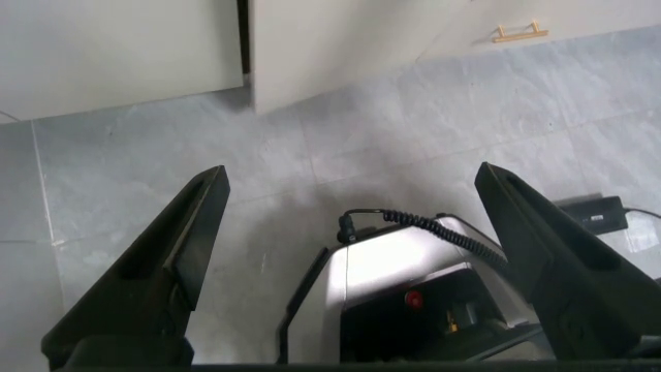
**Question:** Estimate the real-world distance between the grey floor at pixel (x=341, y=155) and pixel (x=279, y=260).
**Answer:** Going straight from the grey floor at pixel (x=341, y=155) to pixel (x=279, y=260) covers 27.9 cm.

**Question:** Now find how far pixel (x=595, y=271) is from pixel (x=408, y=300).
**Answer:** Between pixel (x=408, y=300) and pixel (x=595, y=271), the distance is 50.1 cm.

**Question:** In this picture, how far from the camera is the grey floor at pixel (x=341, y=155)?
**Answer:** The scene depth at the grey floor at pixel (x=341, y=155) is 79.6 cm.

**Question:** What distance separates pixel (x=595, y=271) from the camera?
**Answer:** The distance from the camera to pixel (x=595, y=271) is 8.7 cm.

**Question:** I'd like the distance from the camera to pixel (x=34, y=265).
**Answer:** The depth of pixel (x=34, y=265) is 58.5 cm.

